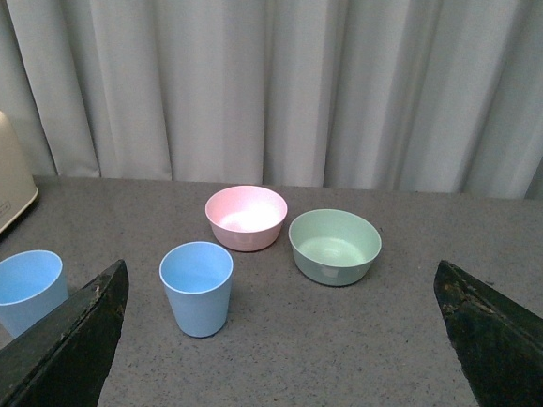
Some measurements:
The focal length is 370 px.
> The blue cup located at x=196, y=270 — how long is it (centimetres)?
10
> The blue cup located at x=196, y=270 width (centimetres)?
6
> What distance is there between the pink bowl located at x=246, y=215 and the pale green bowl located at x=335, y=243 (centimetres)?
15
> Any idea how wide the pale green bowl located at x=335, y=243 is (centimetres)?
12
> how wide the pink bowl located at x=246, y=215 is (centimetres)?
11
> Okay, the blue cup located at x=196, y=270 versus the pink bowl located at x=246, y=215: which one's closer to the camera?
blue cup
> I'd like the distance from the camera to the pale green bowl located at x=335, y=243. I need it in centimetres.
54
